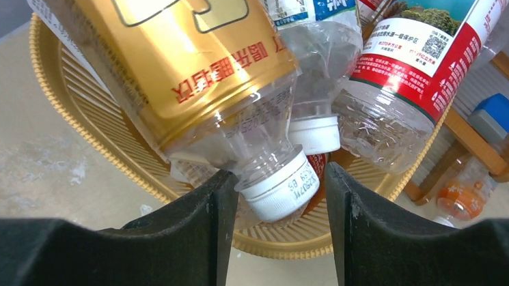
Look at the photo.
Q1. Which word wrongly describes where the gold-labelled bottle seen at x=188, y=58 is relative to the orange-capped bottle seen at x=462, y=201, right or left? Format: JSON
A1. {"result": "right"}

Q2. Is the statement 'the red-labelled bottle seen at x=427, y=44 is to the right of the gripper, as the camera sees it' true or false? Format: JSON
A2. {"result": "true"}

Q3. Suppose the frame gets spun around a half turn. Would the orange-capped bottle seen at x=462, y=201 then be to the right or left of the gold-labelled bottle seen at x=188, y=58? Format: JSON
A3. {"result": "left"}

